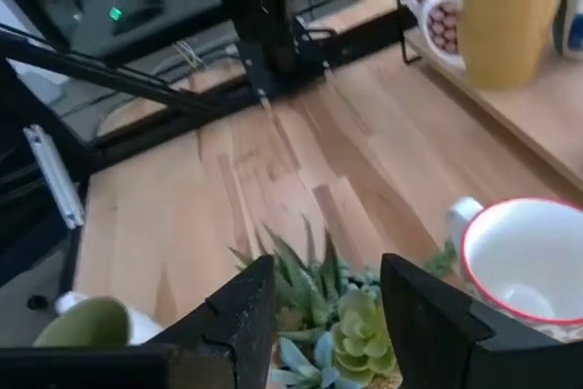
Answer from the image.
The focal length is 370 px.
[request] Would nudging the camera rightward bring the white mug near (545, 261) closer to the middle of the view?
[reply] yes
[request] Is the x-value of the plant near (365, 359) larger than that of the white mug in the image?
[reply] no
